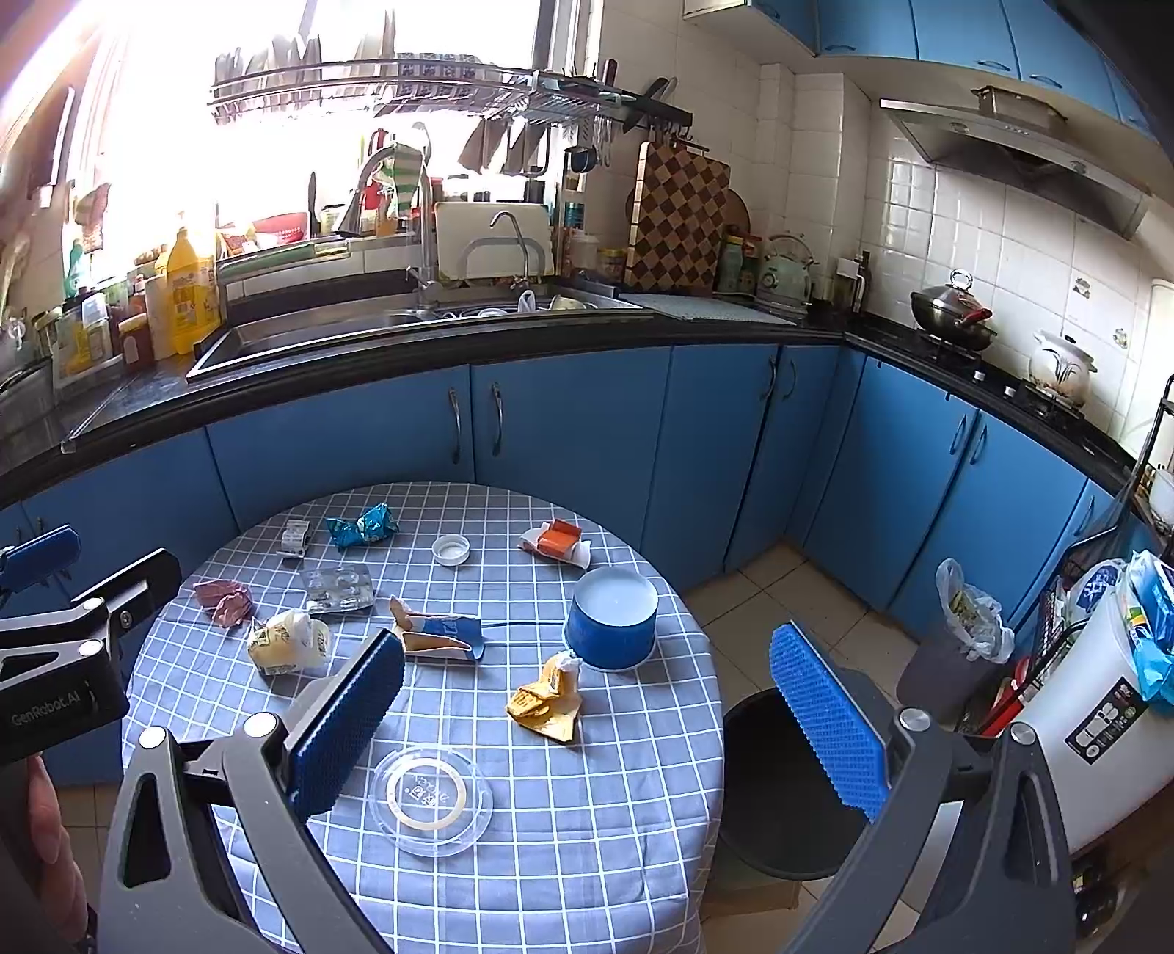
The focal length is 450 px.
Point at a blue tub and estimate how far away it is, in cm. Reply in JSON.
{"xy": [612, 620], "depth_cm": 34.0}
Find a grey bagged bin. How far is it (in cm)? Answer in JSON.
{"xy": [953, 646], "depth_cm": 76.7}
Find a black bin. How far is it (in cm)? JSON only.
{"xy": [784, 792], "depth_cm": 47.7}
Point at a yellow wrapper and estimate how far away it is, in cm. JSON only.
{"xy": [547, 697], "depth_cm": 31.7}
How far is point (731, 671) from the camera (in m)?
1.04
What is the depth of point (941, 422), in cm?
89.1
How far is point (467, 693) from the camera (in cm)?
32.5
